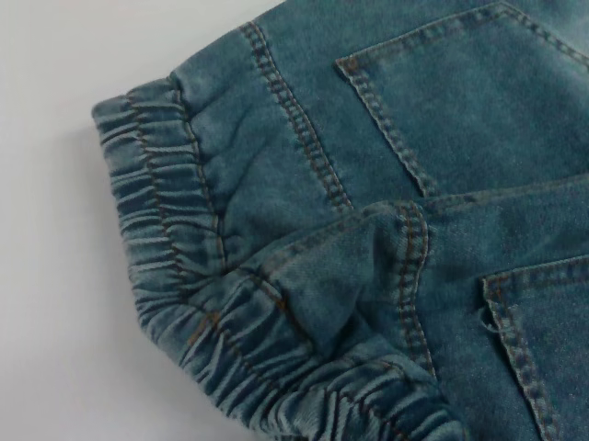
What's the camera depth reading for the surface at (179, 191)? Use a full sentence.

In camera coordinates, the surface at (179, 191) has a depth of 28.9 cm.

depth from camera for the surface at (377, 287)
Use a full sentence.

The surface at (377, 287) sits 27.6 cm from the camera.

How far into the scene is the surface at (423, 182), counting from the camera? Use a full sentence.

Relative to the camera, the surface at (423, 182) sits at a depth of 30.2 cm.

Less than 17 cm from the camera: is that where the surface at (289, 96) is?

No

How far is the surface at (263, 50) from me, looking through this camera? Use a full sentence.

The scene depth at the surface at (263, 50) is 32.4 cm.

